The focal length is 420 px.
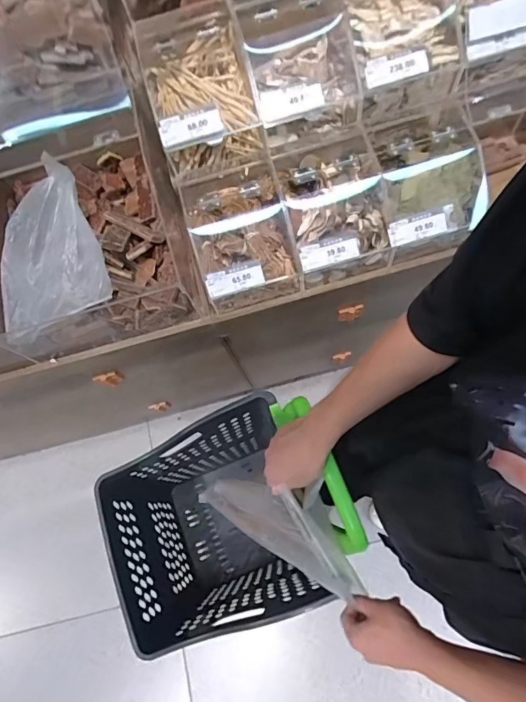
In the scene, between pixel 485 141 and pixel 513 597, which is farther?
pixel 485 141

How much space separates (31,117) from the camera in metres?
0.74

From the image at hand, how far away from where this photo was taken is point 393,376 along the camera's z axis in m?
0.44

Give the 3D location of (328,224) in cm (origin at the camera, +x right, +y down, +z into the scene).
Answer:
(11.4, -21.8, 72.6)

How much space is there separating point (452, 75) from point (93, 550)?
155.3 centimetres

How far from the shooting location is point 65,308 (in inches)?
27.06

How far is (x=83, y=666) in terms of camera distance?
121.4 centimetres

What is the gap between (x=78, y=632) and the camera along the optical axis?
4.048 ft

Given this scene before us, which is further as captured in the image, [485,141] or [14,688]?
[14,688]

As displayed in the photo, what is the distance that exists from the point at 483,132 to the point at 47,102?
80.4 cm

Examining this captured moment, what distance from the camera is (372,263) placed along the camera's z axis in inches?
29.89

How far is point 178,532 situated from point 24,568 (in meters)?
0.56

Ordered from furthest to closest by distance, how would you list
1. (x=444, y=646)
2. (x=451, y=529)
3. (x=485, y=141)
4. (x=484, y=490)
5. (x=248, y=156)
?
(x=485, y=141), (x=248, y=156), (x=444, y=646), (x=451, y=529), (x=484, y=490)

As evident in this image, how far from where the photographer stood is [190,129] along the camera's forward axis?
2.193ft

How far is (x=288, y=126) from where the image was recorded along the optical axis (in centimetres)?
71.3

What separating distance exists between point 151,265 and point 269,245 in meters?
0.22

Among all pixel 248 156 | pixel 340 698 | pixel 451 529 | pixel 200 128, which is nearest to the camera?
pixel 451 529

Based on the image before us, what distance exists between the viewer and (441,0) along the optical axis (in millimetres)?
686

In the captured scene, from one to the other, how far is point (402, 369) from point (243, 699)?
120.7 cm

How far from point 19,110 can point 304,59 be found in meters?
0.51

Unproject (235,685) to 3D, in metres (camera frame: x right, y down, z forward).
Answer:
(-0.078, 0.941, 1.166)

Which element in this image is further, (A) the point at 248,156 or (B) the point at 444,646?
(A) the point at 248,156

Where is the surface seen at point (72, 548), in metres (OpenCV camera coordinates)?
(-0.624, 0.648, 1.358)
